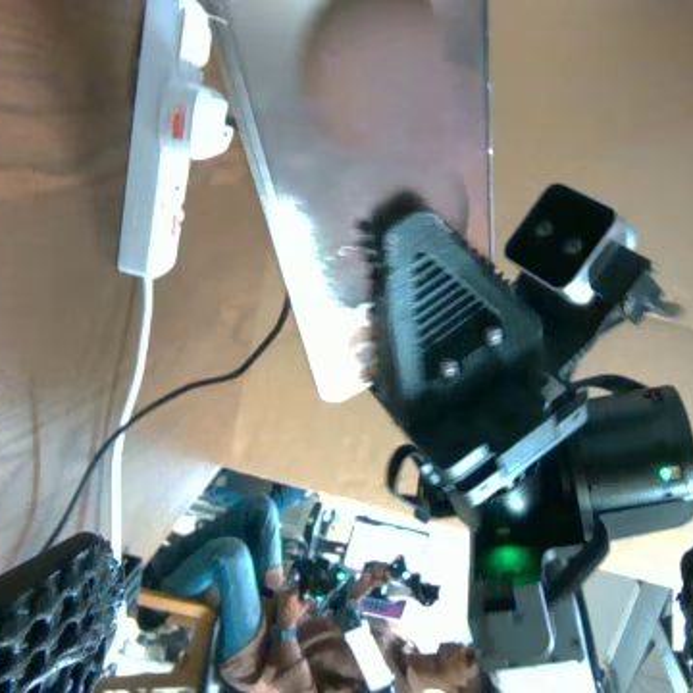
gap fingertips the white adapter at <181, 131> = 42.2 cm.
